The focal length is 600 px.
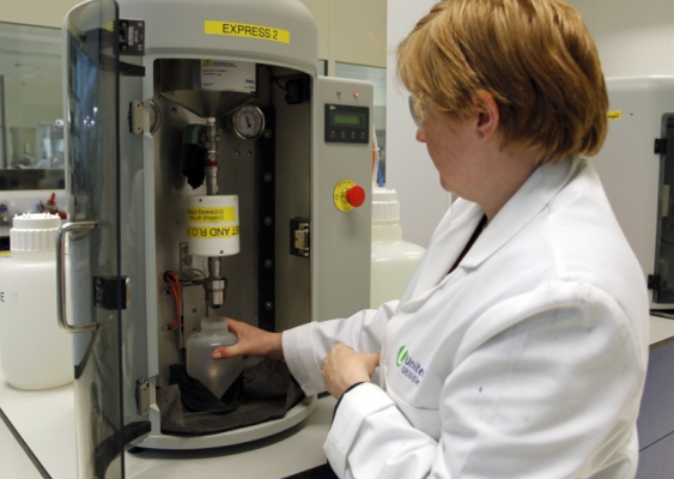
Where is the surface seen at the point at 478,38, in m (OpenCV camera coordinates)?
(0.17, -0.24, 0.71)

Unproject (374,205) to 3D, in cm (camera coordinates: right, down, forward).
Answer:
(9, -9, 152)

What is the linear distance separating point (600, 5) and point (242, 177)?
5.85 m

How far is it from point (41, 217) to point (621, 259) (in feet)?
3.42

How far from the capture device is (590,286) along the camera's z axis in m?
0.64

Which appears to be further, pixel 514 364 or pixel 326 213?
pixel 326 213

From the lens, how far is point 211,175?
1.07 meters

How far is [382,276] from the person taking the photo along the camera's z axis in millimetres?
1499

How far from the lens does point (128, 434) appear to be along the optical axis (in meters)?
0.88

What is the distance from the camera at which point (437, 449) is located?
0.72 m

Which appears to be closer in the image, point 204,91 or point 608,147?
point 204,91

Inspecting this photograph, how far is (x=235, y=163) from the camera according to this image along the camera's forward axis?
3.88ft

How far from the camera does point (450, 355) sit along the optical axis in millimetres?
735

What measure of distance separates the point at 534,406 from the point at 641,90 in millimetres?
1447

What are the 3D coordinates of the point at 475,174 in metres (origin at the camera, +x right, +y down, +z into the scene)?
(0.18, -0.08, 0.78)

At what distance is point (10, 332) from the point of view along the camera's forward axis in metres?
1.18

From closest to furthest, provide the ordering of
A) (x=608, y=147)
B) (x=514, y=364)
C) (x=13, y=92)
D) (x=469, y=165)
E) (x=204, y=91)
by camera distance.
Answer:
1. (x=514, y=364)
2. (x=469, y=165)
3. (x=204, y=91)
4. (x=608, y=147)
5. (x=13, y=92)

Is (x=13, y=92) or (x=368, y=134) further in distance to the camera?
(x=13, y=92)

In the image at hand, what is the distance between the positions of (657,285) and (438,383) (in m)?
1.35

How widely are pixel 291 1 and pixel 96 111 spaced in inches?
14.3

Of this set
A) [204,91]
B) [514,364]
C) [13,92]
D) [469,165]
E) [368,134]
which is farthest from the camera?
[13,92]

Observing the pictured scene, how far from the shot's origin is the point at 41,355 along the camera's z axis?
1.18 meters

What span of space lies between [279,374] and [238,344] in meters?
0.14
